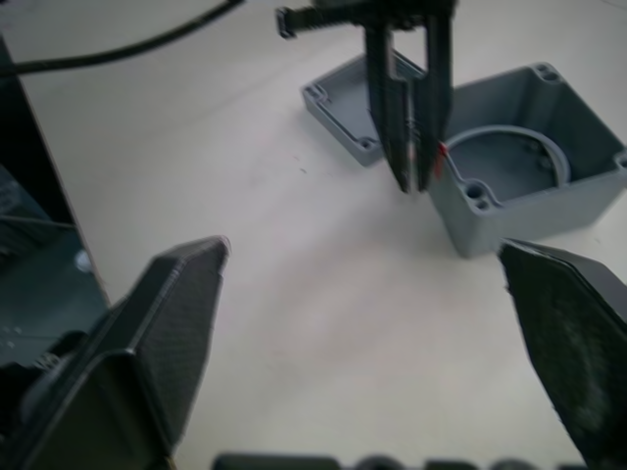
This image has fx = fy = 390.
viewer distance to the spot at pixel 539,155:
21 centimeters
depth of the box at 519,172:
21 centimeters
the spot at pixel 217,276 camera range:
10 centimeters
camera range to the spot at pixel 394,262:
20 centimeters
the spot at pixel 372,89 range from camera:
17 centimeters
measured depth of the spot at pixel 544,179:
20 centimeters
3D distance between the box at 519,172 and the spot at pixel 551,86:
4 centimeters
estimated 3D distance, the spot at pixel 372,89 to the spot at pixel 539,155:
11 centimeters
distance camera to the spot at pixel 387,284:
19 centimeters
